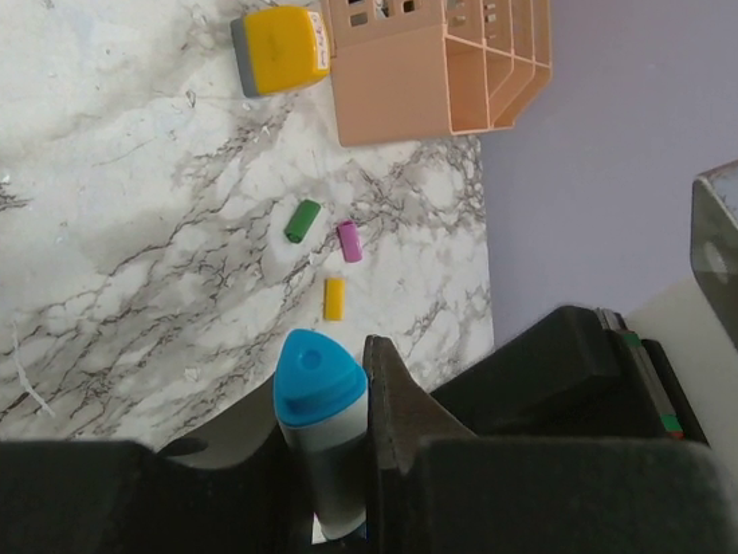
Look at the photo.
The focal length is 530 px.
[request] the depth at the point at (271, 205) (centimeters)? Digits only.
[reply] 33.0
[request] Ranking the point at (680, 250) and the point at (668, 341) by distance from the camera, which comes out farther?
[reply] point at (680, 250)
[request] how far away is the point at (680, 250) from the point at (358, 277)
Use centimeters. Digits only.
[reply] 42.4
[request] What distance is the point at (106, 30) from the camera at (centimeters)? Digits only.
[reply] 23.3
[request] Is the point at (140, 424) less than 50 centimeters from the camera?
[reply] yes
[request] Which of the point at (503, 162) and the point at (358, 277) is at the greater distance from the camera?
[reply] point at (503, 162)
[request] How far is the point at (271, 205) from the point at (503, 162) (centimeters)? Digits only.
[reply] 43.6
